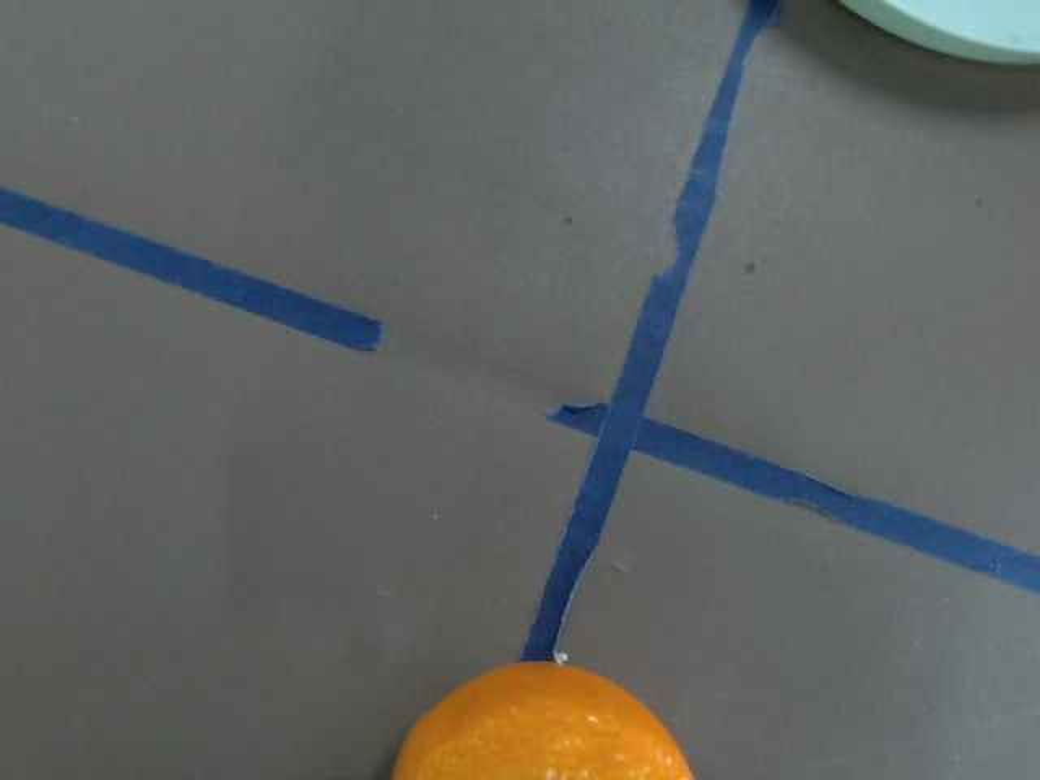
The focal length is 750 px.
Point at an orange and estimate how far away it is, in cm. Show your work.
Position in the image: (525, 722)
Endpoints: (418, 721), (660, 721)
Apparent size = 660 − 418 = 242 px
Real size ≈ 5.5 cm
Depth = focal length × real size ÷ apparent size = 750 × 5.5 ÷ 242 = 17.0 cm
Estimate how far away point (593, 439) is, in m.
0.209
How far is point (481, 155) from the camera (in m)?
0.218
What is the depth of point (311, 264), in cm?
21.1
